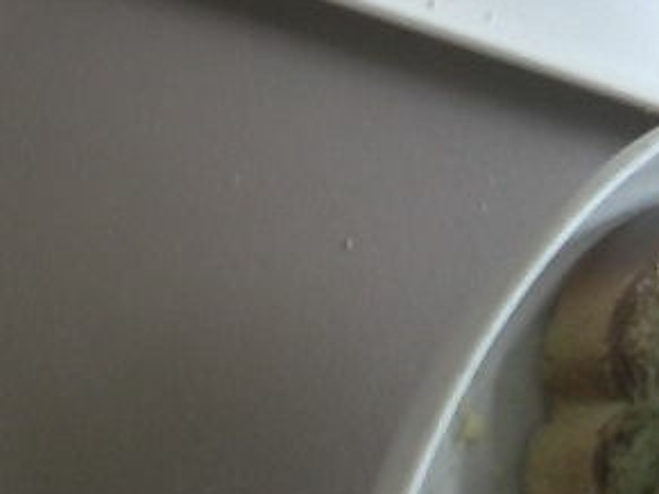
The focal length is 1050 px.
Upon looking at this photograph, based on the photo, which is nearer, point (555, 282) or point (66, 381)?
point (555, 282)

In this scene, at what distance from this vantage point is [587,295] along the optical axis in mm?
168

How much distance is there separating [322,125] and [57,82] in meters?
0.06

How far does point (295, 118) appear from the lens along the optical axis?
24.7cm

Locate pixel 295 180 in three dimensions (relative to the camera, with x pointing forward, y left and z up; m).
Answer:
(0.248, 0.008, 0.016)

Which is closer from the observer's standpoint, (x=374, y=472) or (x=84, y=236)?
(x=84, y=236)

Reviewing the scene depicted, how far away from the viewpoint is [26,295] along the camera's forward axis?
0.728 feet

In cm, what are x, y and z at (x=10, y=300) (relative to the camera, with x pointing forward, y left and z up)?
(22.0, 6.8, -1.1)

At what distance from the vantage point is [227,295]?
242mm

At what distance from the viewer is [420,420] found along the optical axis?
0.16 meters

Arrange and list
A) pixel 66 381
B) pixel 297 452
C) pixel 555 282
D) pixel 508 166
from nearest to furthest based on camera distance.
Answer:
pixel 555 282 → pixel 66 381 → pixel 297 452 → pixel 508 166

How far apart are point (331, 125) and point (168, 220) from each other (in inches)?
1.83

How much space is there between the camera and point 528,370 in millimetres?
171

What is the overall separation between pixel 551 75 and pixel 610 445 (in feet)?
0.45

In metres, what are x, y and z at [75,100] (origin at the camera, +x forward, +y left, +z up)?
(0.224, 0.055, 0.032)

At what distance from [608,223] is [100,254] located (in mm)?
110

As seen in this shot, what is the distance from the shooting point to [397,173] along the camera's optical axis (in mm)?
260

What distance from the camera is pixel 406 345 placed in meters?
0.26

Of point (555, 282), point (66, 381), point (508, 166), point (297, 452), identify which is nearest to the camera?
point (555, 282)

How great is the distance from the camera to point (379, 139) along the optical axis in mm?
257

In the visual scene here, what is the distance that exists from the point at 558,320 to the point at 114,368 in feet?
0.34

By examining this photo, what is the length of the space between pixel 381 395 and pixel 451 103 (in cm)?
7.5
